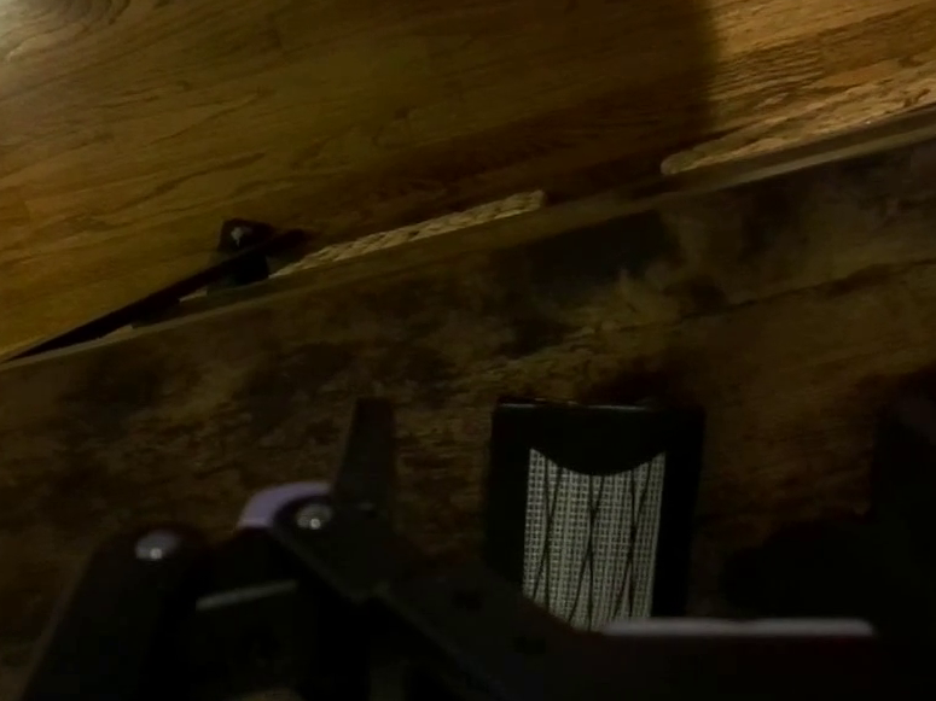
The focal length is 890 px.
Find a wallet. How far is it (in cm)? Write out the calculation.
Location: (593, 526)
Opposite edges: (485, 507), (691, 522)
Size in pixels = √((691 - 485)² + (522 - 507)²) = 207 px
Physical size ≈ 9.1 cm
Distance from the camera = focal length × physical size / size in pixels = 890 × 9.1 / 207 = 39.1 cm
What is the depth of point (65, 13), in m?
1.139
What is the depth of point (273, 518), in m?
0.115
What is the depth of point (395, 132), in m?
1.132
